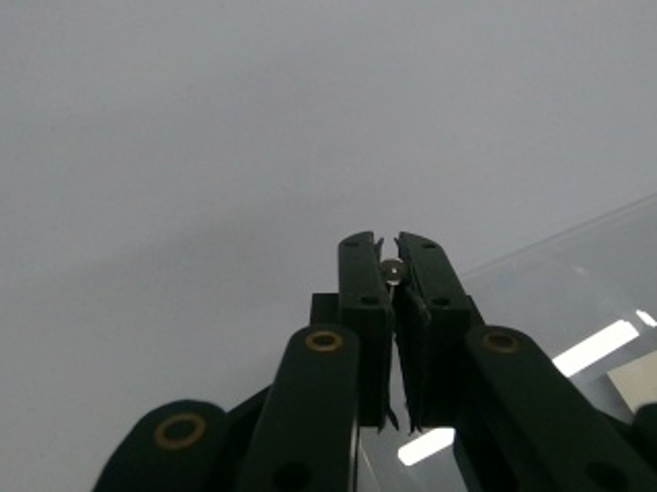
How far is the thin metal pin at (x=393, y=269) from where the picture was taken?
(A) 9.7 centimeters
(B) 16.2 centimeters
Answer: A
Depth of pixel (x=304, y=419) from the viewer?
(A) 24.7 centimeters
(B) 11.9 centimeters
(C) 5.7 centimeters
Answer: C
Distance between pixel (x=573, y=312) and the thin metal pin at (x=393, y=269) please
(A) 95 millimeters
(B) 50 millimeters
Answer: A
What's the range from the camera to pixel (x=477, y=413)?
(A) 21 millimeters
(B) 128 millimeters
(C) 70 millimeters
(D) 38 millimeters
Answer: C
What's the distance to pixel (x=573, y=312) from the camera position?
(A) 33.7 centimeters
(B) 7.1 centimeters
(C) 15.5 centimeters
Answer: C
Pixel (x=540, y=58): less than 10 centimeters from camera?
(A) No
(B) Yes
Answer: A
